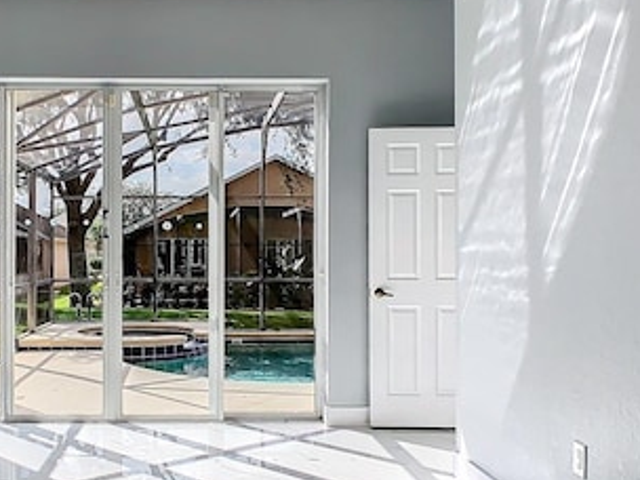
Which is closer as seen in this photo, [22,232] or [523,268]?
[523,268]

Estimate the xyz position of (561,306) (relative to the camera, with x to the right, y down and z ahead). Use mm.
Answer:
(828, 236, 2988)

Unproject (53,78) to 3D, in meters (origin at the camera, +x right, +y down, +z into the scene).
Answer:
(-1.66, -1.01, 4.91)

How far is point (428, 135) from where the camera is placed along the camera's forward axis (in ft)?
16.9

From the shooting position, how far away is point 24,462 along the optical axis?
395 cm

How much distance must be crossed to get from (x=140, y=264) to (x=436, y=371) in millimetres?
1995

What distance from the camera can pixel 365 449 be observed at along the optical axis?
4.56m

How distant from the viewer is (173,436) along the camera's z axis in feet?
15.3

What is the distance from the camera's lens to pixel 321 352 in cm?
528

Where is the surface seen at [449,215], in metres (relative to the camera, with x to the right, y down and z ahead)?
(0.78, -0.14, 5.20)

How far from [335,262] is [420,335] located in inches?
27.1

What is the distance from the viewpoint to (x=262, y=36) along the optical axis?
5115mm

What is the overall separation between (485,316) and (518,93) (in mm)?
960

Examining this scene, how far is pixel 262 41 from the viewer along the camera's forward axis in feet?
16.8

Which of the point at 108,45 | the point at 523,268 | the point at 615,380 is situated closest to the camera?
the point at 615,380

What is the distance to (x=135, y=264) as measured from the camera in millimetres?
5164

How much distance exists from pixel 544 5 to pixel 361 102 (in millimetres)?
2152

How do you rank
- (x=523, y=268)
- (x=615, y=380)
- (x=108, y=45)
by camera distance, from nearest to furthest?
(x=615, y=380), (x=523, y=268), (x=108, y=45)

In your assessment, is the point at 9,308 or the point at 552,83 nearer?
the point at 552,83

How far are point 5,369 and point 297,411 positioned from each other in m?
1.93

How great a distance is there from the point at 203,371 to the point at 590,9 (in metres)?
3.33

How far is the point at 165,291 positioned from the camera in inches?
204
